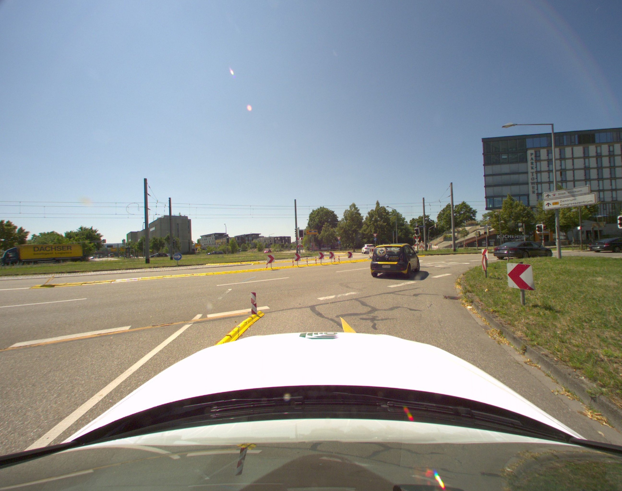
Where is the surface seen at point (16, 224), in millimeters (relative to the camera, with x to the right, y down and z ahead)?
(-60679, -3871, 47218)

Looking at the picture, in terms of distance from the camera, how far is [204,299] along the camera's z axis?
269 inches

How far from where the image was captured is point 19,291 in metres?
9.59

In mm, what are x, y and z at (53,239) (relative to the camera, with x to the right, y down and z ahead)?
(-75411, -1282, 66943)

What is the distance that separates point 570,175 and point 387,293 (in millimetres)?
84983

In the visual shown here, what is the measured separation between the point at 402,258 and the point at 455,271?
4.40m

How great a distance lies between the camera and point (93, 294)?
27.0 ft

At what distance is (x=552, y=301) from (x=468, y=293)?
1617 millimetres

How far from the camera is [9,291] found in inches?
384

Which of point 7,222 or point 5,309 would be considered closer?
point 5,309

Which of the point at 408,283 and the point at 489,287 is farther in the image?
the point at 408,283

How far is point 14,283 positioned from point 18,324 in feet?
40.0

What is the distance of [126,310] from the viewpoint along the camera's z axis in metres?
5.94

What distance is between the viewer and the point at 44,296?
831cm

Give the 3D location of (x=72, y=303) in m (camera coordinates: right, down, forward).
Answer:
(-7.17, 1.75, 6.88)

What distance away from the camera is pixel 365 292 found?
7391 mm

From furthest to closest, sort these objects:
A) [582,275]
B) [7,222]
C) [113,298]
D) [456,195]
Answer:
[7,222], [456,195], [582,275], [113,298]

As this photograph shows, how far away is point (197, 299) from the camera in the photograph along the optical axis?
6968mm

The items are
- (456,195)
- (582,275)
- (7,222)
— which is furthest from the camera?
(7,222)

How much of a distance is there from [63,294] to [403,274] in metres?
12.7

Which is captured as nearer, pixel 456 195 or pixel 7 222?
pixel 456 195

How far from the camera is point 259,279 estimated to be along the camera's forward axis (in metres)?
10.6

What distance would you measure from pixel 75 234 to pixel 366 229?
9214 cm
